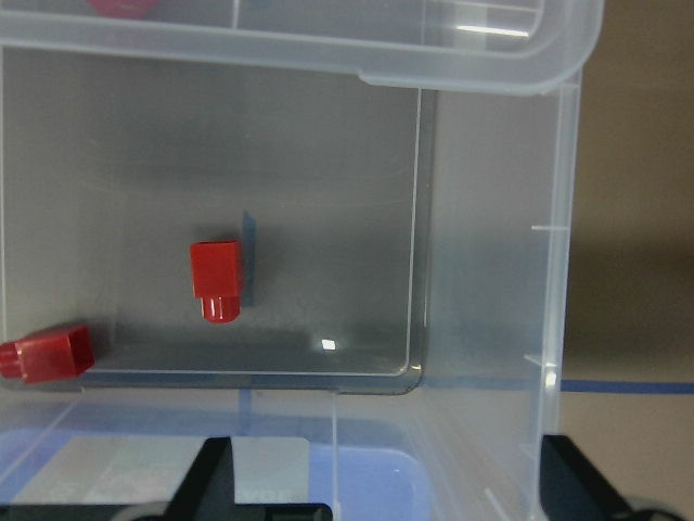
[INFO] straight-line distance the surface at (244,167) to the surface at (238,201): 1.0 inches
[INFO] distance camera to the surface at (244,167): 14.7 inches
[INFO] the surface at (92,210) camera distance: 14.5 inches
